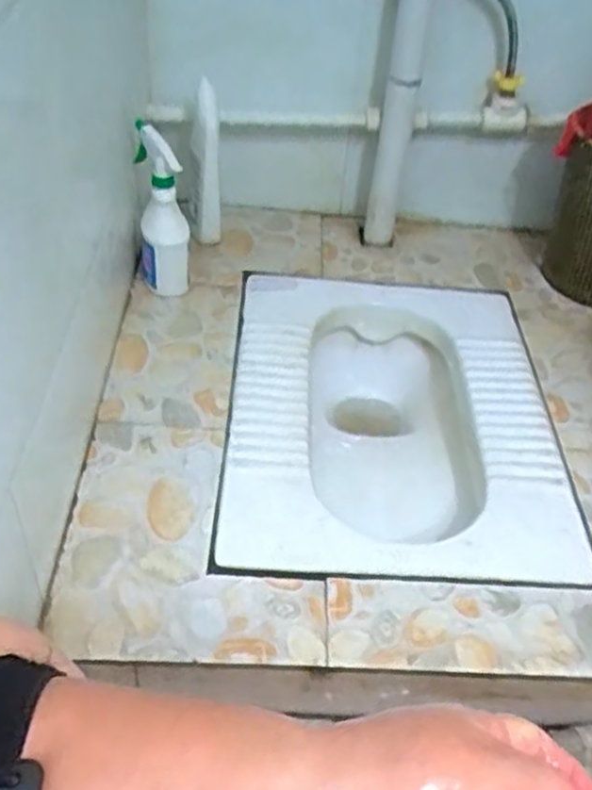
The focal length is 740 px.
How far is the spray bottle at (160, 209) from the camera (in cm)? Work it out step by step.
Edges: (157, 130), (169, 297)
Real size ≈ 23.3 cm
Size in pixels = sqrt((169 - 157)^2 + (297 - 130)^2) = 167 px
Distance = focal length * real size / size in pixels = 740 * 23.3 / 167 = 103.2 cm
